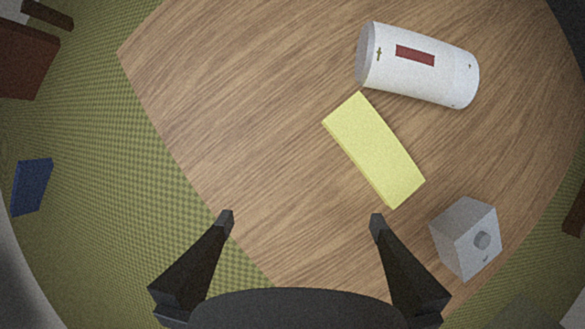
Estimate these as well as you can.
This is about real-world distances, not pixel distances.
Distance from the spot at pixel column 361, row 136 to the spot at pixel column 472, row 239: 0.162 metres
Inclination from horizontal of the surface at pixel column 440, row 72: 25 degrees
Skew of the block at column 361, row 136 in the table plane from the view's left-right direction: 50 degrees
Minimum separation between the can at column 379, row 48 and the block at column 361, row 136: 0.005 metres
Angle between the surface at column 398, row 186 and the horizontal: 0 degrees
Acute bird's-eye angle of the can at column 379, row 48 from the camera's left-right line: 8 degrees
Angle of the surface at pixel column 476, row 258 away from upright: 90 degrees
